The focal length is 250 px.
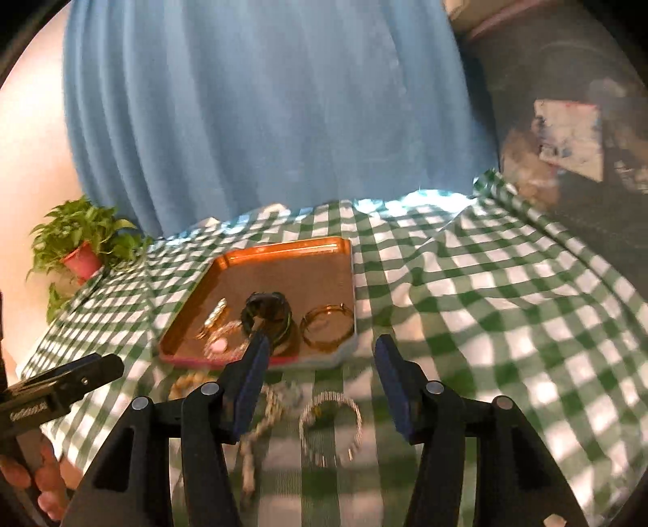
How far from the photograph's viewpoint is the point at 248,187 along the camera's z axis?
1.986 feet

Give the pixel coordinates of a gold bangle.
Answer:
[327, 326]

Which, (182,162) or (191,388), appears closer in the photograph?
(191,388)

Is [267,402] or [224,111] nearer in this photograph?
[267,402]

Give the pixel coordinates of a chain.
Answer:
[259,429]

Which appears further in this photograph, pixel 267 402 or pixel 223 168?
pixel 223 168

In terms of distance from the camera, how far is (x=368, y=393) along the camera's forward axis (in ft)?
0.62

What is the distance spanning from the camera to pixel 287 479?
0.14 metres

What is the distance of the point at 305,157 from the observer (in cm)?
49.5

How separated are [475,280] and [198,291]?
0.41 meters

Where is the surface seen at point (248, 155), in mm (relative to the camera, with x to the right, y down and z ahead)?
(-189, -302, 555)

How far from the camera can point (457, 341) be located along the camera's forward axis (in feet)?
0.68

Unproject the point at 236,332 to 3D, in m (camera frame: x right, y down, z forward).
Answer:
(-0.105, 0.070, 0.284)

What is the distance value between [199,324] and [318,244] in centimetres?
23.4

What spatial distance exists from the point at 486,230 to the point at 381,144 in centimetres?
26.9

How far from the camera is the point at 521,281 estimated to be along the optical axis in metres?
0.25

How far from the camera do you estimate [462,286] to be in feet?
0.89

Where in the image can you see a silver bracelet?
[330,426]

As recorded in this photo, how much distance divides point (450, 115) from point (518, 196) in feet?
0.71

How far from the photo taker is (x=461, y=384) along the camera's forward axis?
16.1 cm
